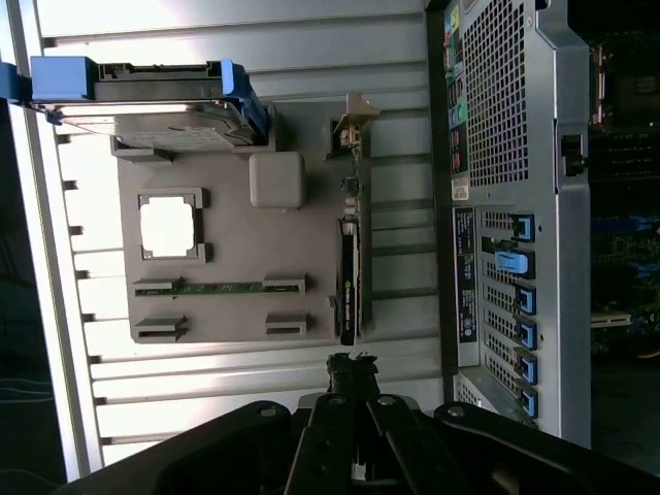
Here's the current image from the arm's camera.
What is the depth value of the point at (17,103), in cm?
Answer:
20.0 cm
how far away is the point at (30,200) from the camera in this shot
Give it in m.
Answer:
0.353 m
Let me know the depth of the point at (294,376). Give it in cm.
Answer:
37.8 cm
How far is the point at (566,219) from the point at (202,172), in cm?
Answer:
27.7 cm
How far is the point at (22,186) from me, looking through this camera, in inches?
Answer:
13.9 in
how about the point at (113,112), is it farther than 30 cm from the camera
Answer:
No
